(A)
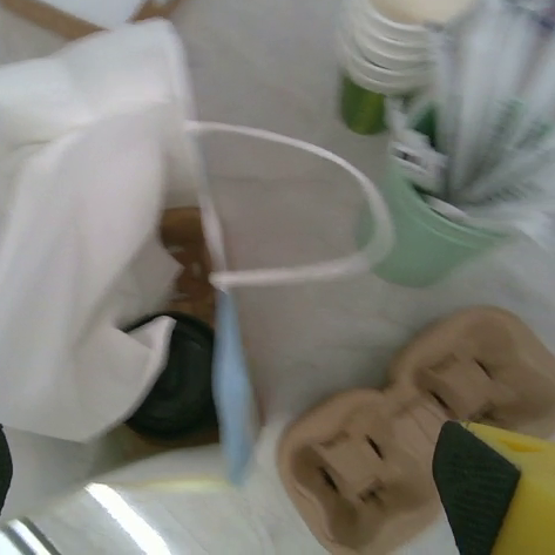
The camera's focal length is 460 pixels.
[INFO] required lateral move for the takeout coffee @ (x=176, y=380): Left
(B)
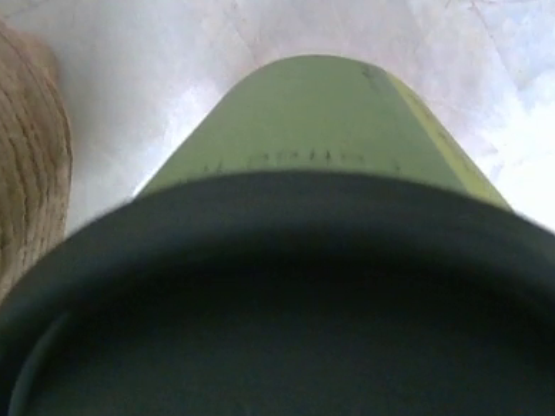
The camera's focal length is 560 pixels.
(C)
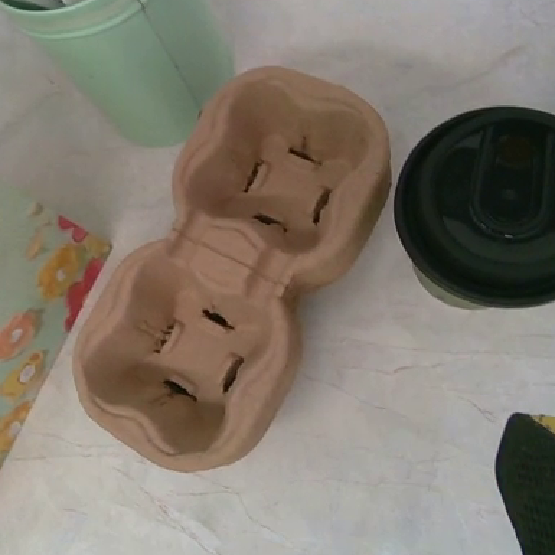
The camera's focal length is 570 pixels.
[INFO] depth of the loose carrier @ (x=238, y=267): 11.2 inches
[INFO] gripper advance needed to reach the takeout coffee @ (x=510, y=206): 5.7 inches
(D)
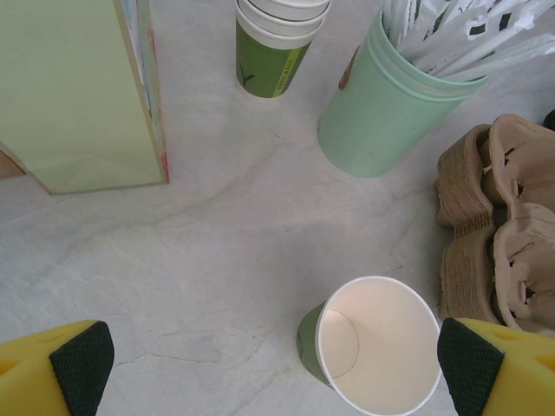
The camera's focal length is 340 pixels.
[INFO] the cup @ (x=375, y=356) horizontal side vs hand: Right
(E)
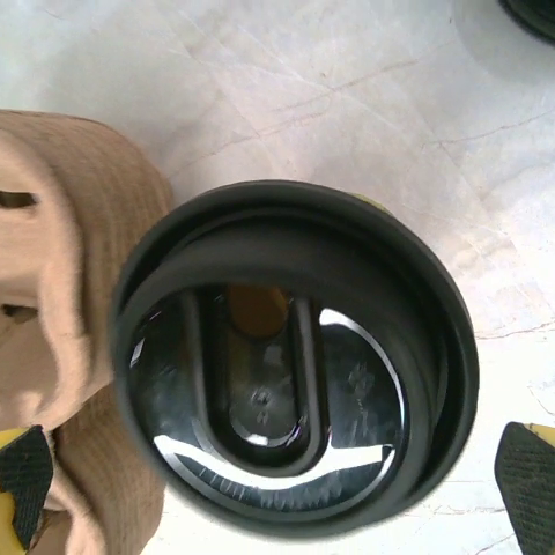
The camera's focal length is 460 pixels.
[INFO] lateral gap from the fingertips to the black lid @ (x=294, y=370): Right by 0.2 inches
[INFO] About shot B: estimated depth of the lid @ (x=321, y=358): 2.0 inches
